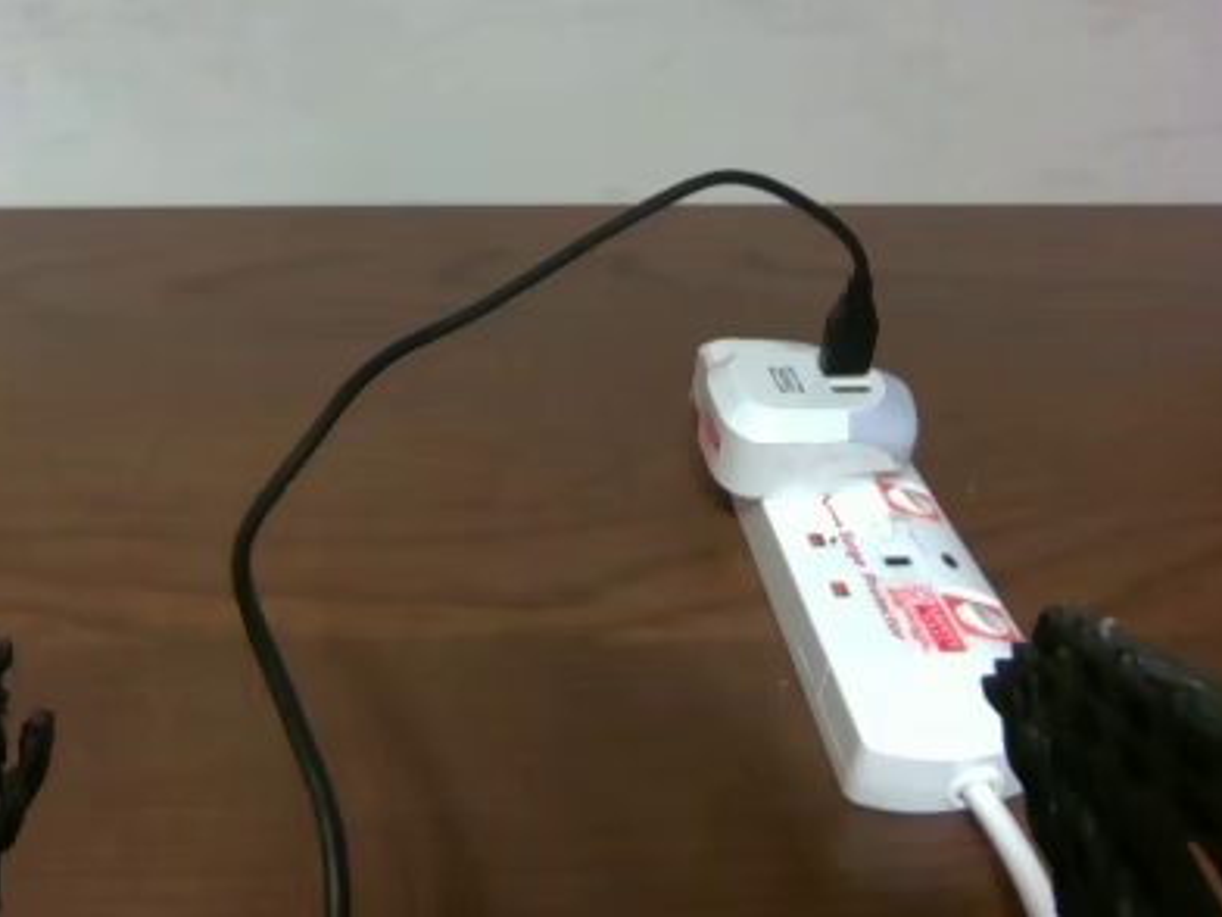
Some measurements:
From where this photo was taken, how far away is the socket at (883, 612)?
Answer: The socket at (883, 612) sits about 299 mm away.
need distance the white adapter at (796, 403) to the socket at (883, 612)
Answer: That's roughly 73 mm.
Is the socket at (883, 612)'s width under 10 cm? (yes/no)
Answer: yes
